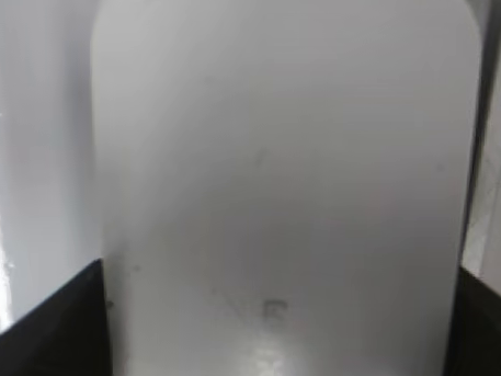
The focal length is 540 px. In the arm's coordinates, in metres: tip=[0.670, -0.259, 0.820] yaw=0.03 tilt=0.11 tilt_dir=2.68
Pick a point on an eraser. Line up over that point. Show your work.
Eraser: pixel (288, 188)
Spot straight below the gripper: (268, 291)
Error right in the image ≈ 0.005 m
Error up in the image ≈ 0.033 m
Image right, in the arm's axes = (cos(yaw), sin(yaw)) = (cos(0.03), sin(0.03)) = (1.000, 0.030)
Image up, in the arm's axes = (-sin(yaw), cos(yaw)) = (-0.030, 1.000)
Move = error right · image right + error up · image up = 0.005 · (1.000, 0.030) + 0.033 · (-0.030, 1.000) = (0.004, 0.033) m
Goal = tip + move = (0.670, -0.259) + (0.004, 0.033) = (0.674, -0.226) m
Distance to move = √(0.004² + 0.033²) = 0.033 m
Lined up already (within 0.02 m)? 0.033 ≥ 0.02, so no
